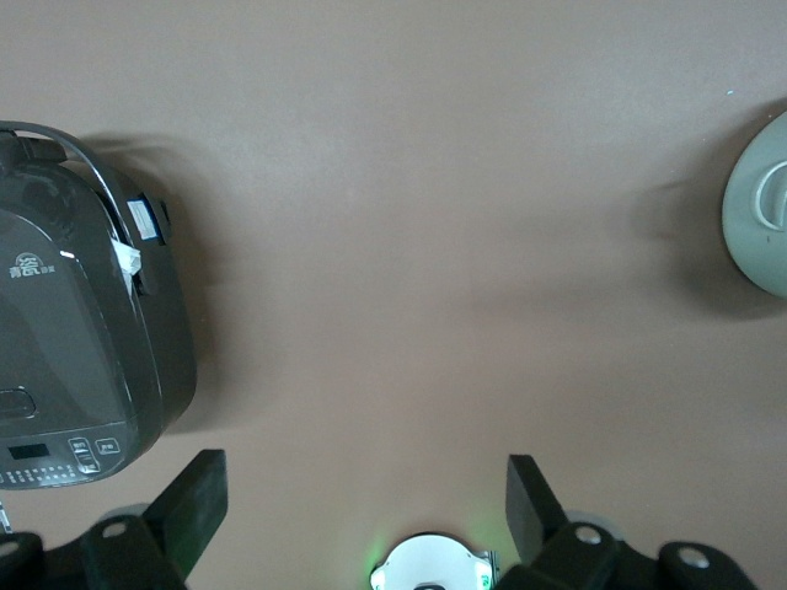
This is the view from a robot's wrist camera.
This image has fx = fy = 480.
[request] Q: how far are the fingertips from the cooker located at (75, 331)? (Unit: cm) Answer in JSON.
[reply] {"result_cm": 42}
